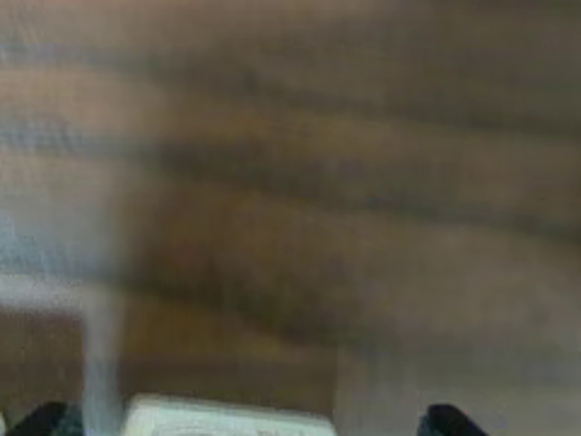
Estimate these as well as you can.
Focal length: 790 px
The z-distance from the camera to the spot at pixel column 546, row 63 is 113 millimeters.
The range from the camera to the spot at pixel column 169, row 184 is 110 millimeters.
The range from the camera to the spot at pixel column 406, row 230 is 114 millimeters.
